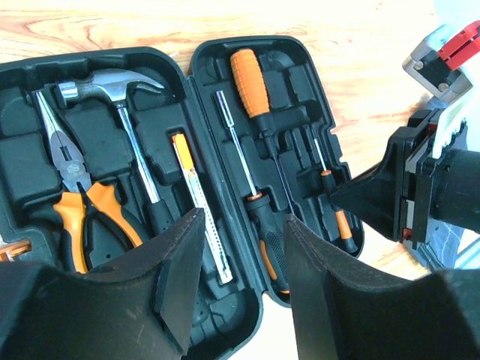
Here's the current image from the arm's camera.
Query: Tell me how far into the scene the orange-handled pliers sits, measured from the camera. I need it in inches. A rough figure will do.
Result: 8
Query: how far forward must the claw go to be level with the hammer
I need it in inches. A rough figure will do.
Result: 4
Query: how far sideways is the black-and-orange screwdriver near x=328, y=181 from the tool tip
I need it in inches. A rough figure will do. Use signs: + is right.
Result: 3
Query: How far ahead of the fingertips, along the gripper's axis, is the black-and-orange screwdriver near x=328, y=181? I need it in inches. A rough figure will do.
Result: 5
Query: What's the horizontal offset of the hammer from the tool tip in this view? I need it in inches. A rough figure will do. Positive means right.
Result: -4
Query: Relative to the hand, does the case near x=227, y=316 fall on the left or right?
Result: left
Query: How far left or right of the fingertips is the orange-handled pliers? I need it in inches. A rough figure will do. Count right as positive.
Result: -5
